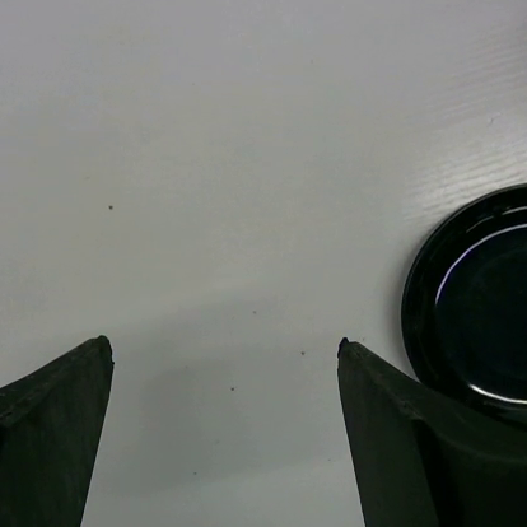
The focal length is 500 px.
the glossy black plate at (x=526, y=313) horizontal offset from tool tip: 6.8 inches to the right
end effector approach distance the glossy black plate at (x=526, y=313): 3.7 inches
